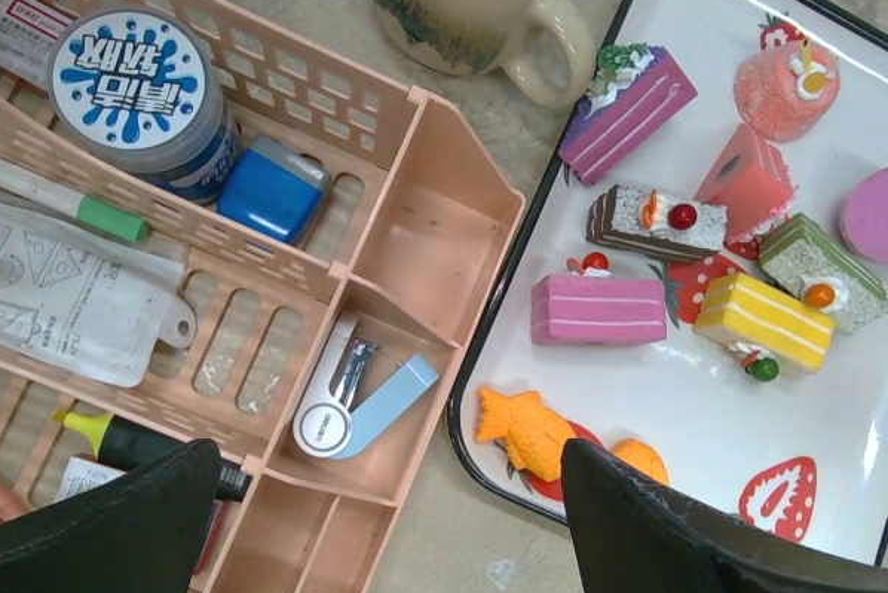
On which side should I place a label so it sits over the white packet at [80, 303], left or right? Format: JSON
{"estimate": "left"}

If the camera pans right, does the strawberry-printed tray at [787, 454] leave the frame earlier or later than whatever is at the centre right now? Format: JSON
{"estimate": "later"}

